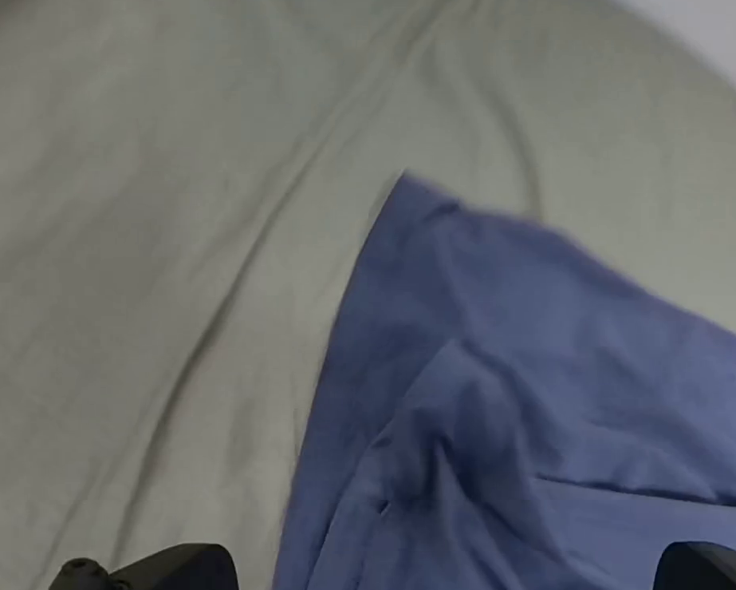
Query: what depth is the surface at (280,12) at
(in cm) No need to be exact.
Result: 34 cm.
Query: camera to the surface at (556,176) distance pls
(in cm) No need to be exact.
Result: 32 cm.
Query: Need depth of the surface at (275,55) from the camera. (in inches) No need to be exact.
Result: 12 in.
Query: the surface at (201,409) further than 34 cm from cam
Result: Nope.
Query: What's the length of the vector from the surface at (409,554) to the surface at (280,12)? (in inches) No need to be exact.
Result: 16 in.
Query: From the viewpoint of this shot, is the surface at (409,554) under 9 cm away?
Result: Nope.
